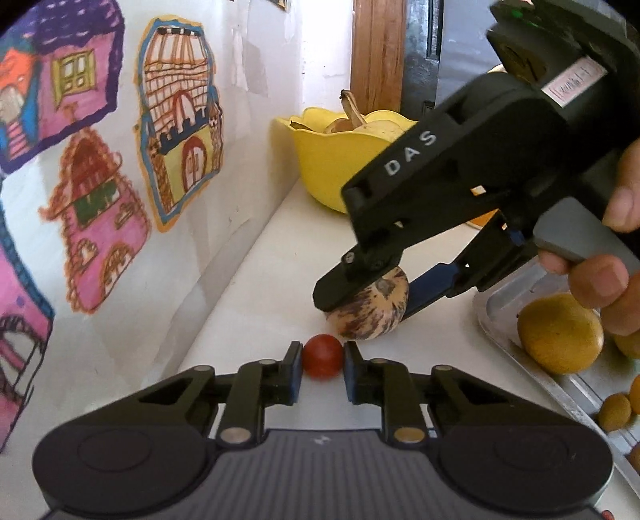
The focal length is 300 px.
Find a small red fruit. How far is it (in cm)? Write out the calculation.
Position in the image: (323, 353)
Endpoints: (322, 334), (322, 379)
Size in the image = 379 - 334 = 45 px
Physical size: about 2.3 cm
Distance from the camera = focal length * physical size / size in the image = 300 * 2.3 / 45 = 15.3 cm
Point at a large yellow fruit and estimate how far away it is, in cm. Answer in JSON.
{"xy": [563, 335], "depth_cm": 13.4}
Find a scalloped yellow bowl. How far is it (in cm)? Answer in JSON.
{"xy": [330, 159], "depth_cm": 25.2}
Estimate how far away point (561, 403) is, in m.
0.125
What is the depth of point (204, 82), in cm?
13.0
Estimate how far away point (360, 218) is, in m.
0.106
